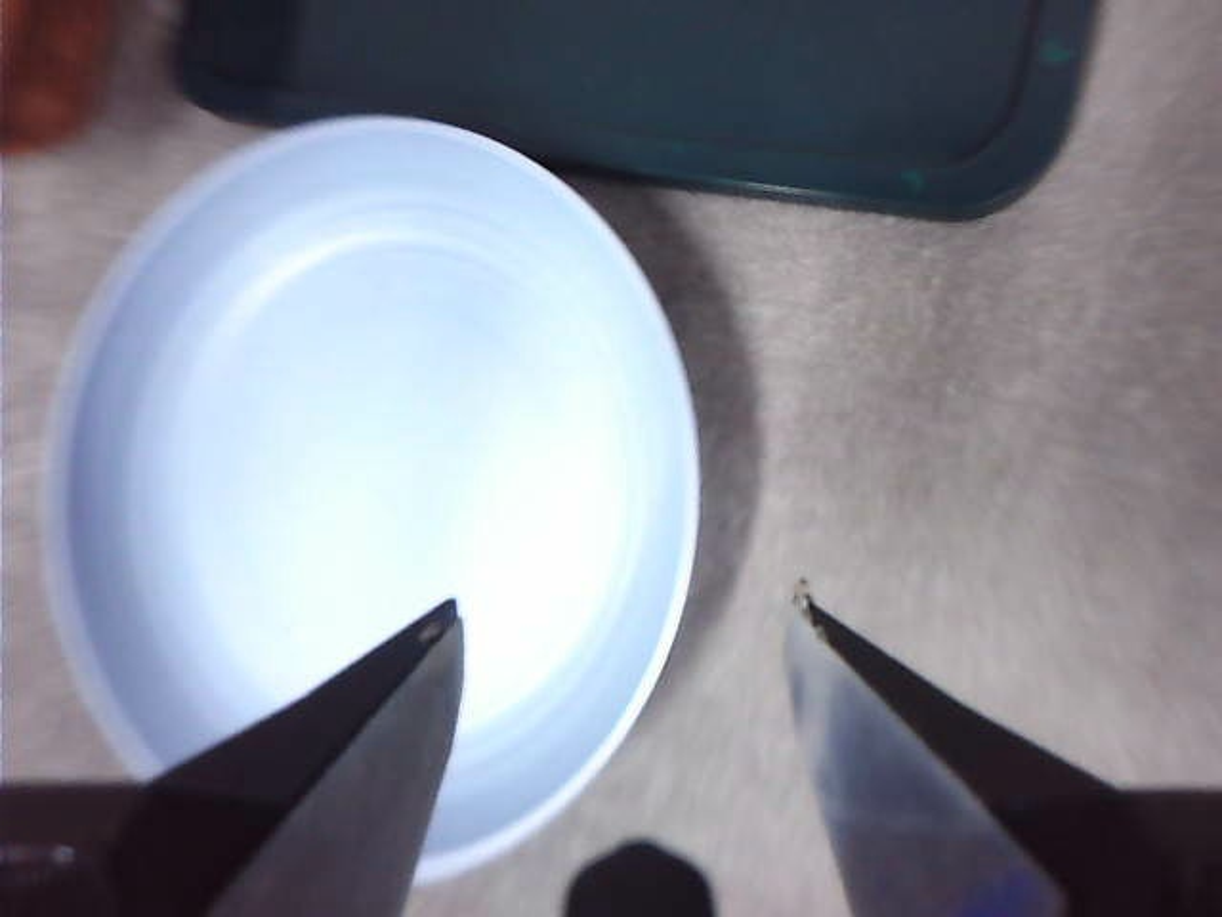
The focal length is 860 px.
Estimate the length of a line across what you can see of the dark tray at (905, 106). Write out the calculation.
Physical size ≈ 25.1 cm
Edges: (207, 108), (1070, 108)
Size in pixels = 1070 - 207 = 863 px
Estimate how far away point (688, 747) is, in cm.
22.5
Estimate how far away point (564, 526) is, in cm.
23.8
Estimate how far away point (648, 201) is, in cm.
23.5
